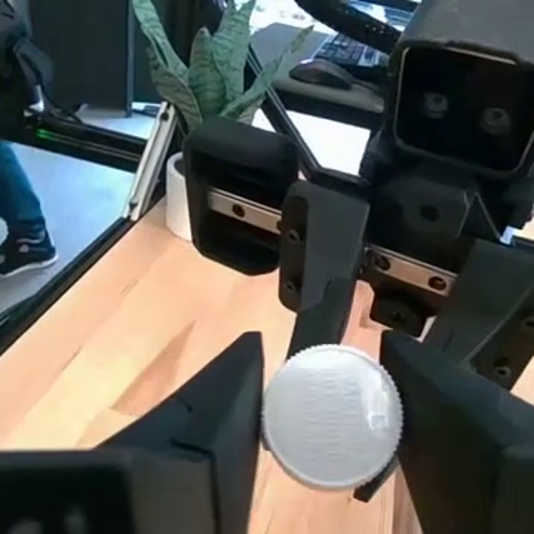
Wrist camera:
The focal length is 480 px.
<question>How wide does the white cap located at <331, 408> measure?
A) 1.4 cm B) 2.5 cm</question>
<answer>B) 2.5 cm</answer>
